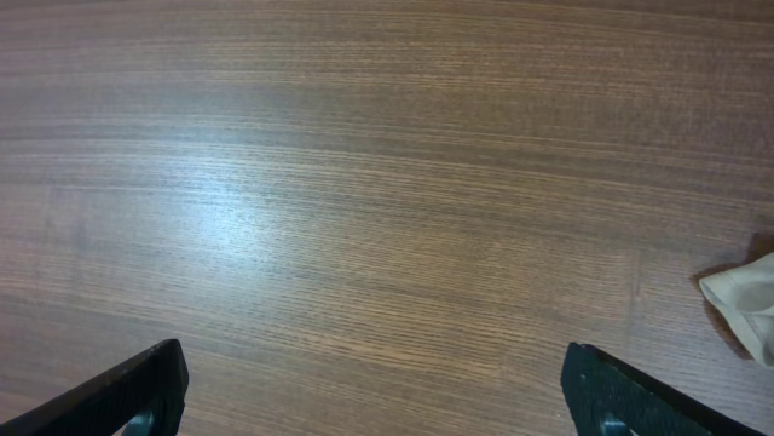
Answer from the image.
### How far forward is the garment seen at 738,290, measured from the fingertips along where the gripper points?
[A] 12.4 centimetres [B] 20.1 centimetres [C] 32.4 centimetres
[A] 12.4 centimetres

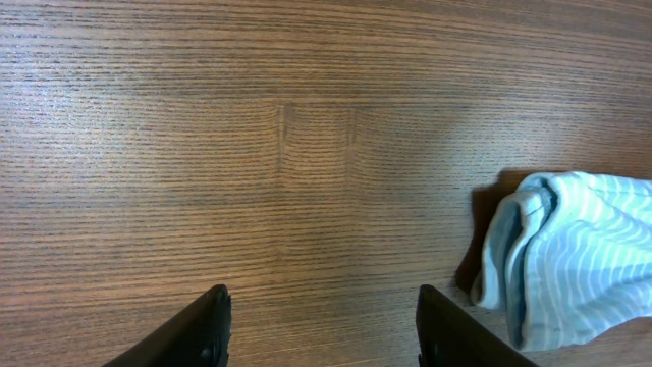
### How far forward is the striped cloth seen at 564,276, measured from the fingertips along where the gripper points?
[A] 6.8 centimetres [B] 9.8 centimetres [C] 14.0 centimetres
[B] 9.8 centimetres

